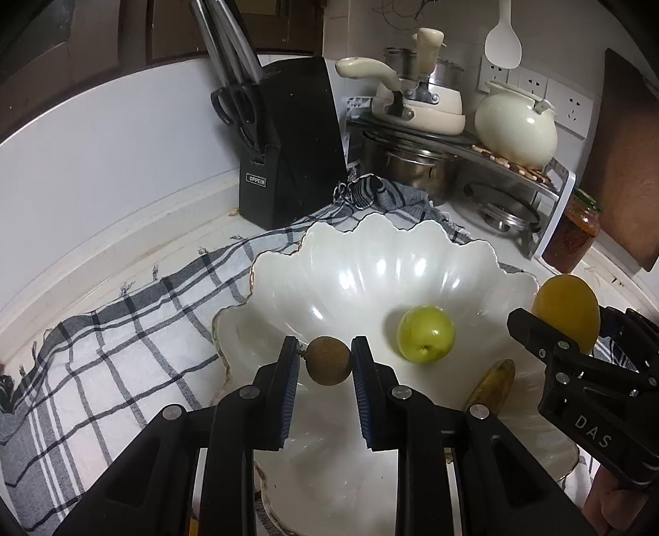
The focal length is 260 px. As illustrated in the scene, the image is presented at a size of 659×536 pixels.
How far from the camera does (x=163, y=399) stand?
0.541ft

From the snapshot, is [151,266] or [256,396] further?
[151,266]

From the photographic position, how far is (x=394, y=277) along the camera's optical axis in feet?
0.832

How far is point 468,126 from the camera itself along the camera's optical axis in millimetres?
429

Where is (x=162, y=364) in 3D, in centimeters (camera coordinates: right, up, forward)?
(-15.2, -8.6, 18.8)

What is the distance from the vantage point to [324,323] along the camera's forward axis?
0.225 m

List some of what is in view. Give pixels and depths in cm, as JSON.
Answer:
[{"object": "black knife block", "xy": [286, 147], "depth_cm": 28.1}, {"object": "checked cloth", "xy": [117, 350], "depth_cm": 18.6}, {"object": "white scalloped bowl", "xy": [370, 253], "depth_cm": 25.0}, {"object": "green round fruit", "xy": [426, 335], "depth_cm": 17.9}, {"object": "small brown round fruit", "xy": [328, 365], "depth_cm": 10.5}, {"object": "long yellow-brown fruit", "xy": [493, 386], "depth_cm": 15.6}]

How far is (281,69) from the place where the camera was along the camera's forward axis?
0.227 m

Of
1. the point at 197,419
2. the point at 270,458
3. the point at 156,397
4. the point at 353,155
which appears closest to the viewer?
the point at 197,419

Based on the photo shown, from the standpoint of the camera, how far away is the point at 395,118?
36.6 centimetres

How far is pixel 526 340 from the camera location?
114 millimetres

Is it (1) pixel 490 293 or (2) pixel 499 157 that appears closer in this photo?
(1) pixel 490 293

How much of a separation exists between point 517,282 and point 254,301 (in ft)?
0.802

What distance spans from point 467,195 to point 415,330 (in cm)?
33.2

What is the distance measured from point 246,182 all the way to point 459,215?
0.371 metres

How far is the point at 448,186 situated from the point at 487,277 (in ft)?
0.838

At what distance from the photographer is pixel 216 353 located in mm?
206

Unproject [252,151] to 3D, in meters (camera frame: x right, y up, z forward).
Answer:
(-0.098, 0.150, 0.298)
